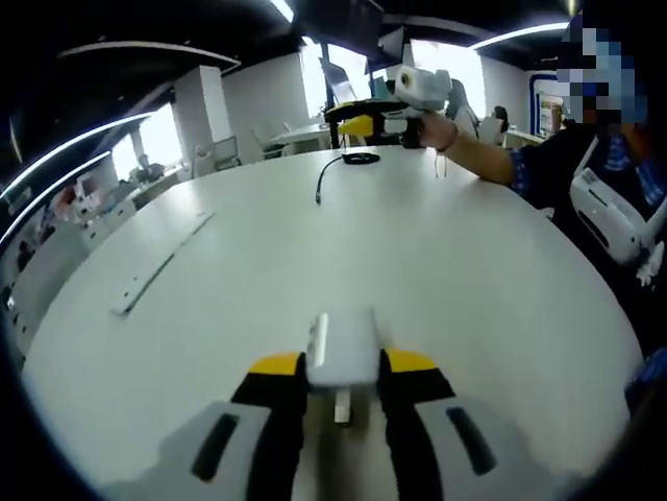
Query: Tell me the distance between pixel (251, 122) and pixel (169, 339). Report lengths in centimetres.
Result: 531.4
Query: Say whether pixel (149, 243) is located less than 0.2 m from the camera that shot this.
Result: No
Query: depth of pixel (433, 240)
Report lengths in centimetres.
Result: 21.5
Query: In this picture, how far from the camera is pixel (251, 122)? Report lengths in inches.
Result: 162.8
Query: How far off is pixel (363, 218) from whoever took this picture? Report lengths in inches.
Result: 10.7
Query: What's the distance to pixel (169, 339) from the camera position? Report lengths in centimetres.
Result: 13.9
